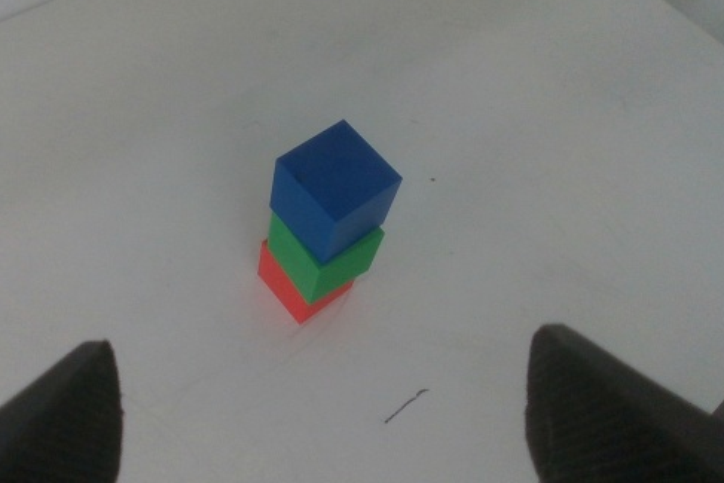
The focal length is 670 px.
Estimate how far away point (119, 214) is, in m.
0.538
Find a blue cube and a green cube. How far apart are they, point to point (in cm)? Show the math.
Blue cube: at (338, 180), depth: about 37.9 cm
Green cube: at (317, 277), depth: about 41.4 cm
Offset across the image: about 5.9 cm
Depth offset = 41.4 - 37.9 = 3.5 cm
Distance = sqrt(offset across the image^2 + depth offset^2) = sqrt(5.9^2 + 3.5^2) = 6.9 cm
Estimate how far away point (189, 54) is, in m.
0.639
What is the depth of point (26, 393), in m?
0.097
